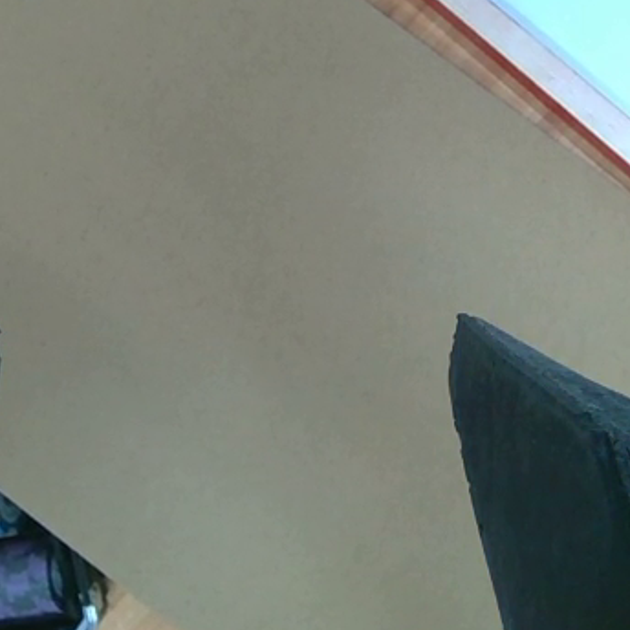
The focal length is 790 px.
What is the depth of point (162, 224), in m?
0.394
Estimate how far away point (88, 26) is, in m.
0.397
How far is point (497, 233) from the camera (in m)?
0.384
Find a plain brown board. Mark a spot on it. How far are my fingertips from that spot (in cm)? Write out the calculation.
Where the fingertips would meet: pixel (219, 329), depth ≈ 14.9 cm
Plain brown board: pixel (193, 173), depth ≈ 39.3 cm
Forward = object depth - fingertip depth = 39.3 - 14.9 = 24.4 cm
Right of the fingertips ≈ -1.5 cm
Down from the fingertips ≈ -4.9 cm
Distance = √(forward² + right² + down²) = √(24.4² + (-1.5)² + (-4.9)²) = 24.9 cm
